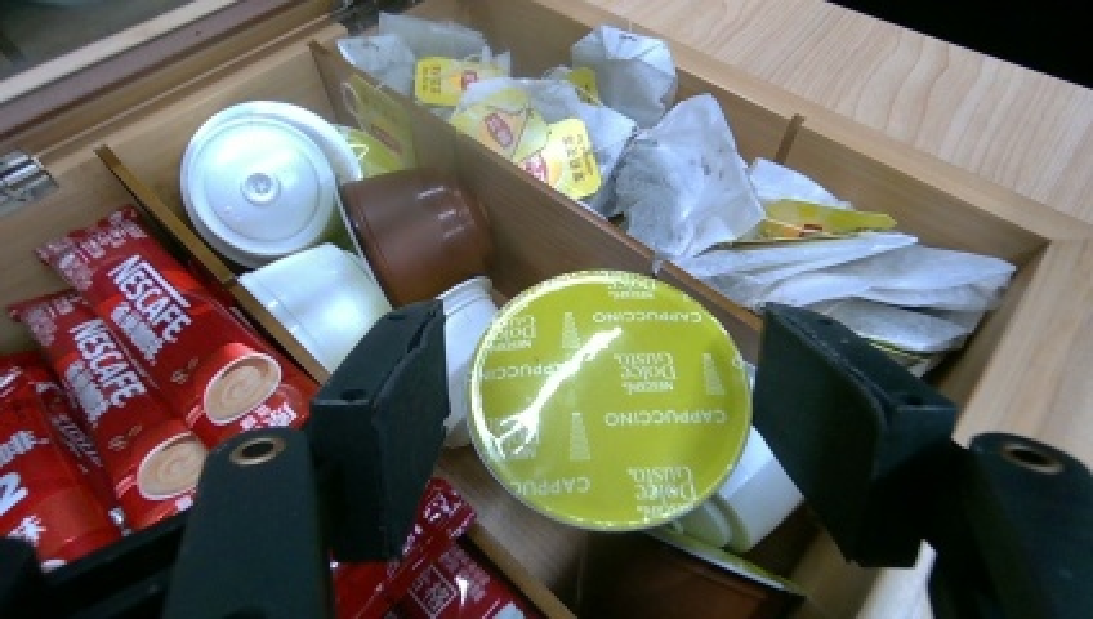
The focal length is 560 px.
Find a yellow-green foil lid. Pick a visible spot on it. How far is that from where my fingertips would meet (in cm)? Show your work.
Where the fingertips would meet: pixel (594, 347), depth ≈ 11.4 cm
Yellow-green foil lid: pixel (609, 395), depth ≈ 9.1 cm
Ahead = object depth - fingertip depth = 9.1 - 11.4 = -2.3 cm
Right of the fingertips ≈ 0.1 cm
Down from the fingertips ≈ 0.6 cm
Straight-line distance = √(ahead² + right² + down²) = √((-2.3)² + 0.1² + 0.6²) = 2.4 cm
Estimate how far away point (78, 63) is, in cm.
14.7
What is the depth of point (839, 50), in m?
0.307
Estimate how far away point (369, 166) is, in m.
0.184
